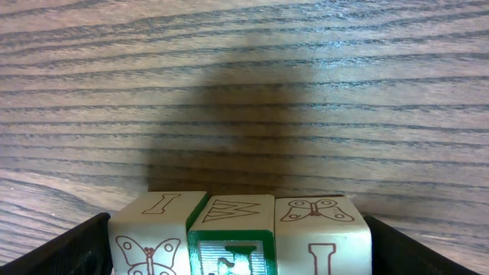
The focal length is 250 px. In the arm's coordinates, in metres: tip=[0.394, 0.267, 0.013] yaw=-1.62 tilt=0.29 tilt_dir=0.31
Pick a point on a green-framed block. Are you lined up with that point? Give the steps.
Green-framed block: pixel (231, 239)
Spot straight below the gripper: (241, 227)
Gap right in the picture: about -0.001 m
Gap up in the picture: about 0.007 m, after correcting for the viewing angle (in raw pixels, the point is below the landing spot)
Picture right, in the arm's axes = (cos(yaw), sin(yaw)) = (cos(-1.62), sin(-1.62)) = (-0.049, -0.999)
Picture up, in the arm's axes = (-sin(yaw), cos(yaw)) = (0.999, -0.049)
Move = gap right * picture right + gap up * picture up = -0.001 * (-0.049, -0.999) + 0.007 * (0.999, -0.049) = (0.007, 0.001) m
Goal = tip + move = (0.394, 0.267) + (0.007, 0.001) = (0.401, 0.268) m
Length of the move = sqrt(0.007^2 + 0.001^2) = 0.007 m
Lined up (within 0.02 m)? 0.007 < 0.02, so yes
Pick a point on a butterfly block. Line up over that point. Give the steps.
Butterfly block: pixel (323, 239)
Spot straight below the gripper: (241, 227)
Gap right in the picture: about 0.026 m
Gap up in the picture: about 0.008 m, after correcting for the viewing angle (in raw pixels, the point is below the landing spot)
Picture right, in the arm's axes = (cos(yaw), sin(yaw)) = (cos(-1.62), sin(-1.62)) = (-0.049, -0.999)
Picture up, in the arm's axes = (-sin(yaw), cos(yaw)) = (0.999, -0.049)
Move = gap right * picture right + gap up * picture up = 0.026 * (-0.049, -0.999) + 0.008 * (0.999, -0.049) = (0.007, -0.026) m
Goal = tip + move = (0.394, 0.267) + (0.007, -0.026) = (0.401, 0.241) m
Length of the move = sqrt(0.007^2 + (-0.026)^2) = 0.027 m
Lined up to begin with (within 0.02 m)? 0.027 >= 0.02, so no
